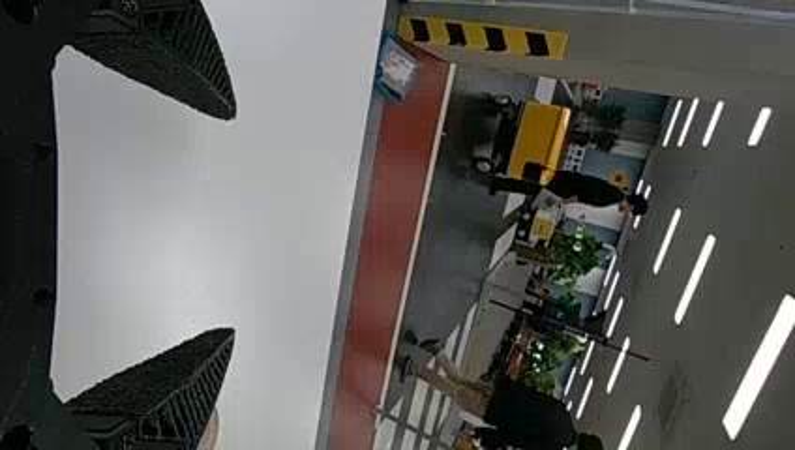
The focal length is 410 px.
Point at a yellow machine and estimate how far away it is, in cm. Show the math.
Pixel: (522, 154)
Edges: (513, 176), (530, 101)
Apparent size = √((530 - 513)² + (176 - 101)²) = 77 px
Actual size ≈ 70.1 cm
Depth = focal length × actual size / apparent size = 410 × 70.1 / 77 = 373.3 cm
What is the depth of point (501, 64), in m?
2.30
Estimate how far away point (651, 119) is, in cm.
978.2
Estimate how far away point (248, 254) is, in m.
0.35
